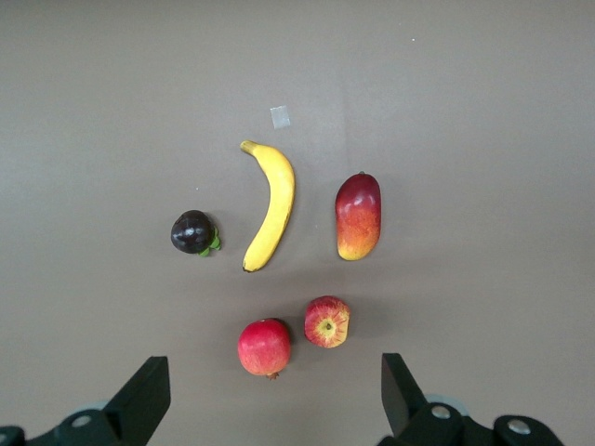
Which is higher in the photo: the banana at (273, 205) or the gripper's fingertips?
The banana at (273, 205)
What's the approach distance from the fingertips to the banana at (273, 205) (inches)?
13.9 inches
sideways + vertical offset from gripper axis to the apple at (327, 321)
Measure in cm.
4.6 centimetres right and 9.2 centimetres down
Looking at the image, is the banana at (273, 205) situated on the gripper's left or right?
Left
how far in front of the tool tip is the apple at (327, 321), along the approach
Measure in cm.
31.0 centimetres
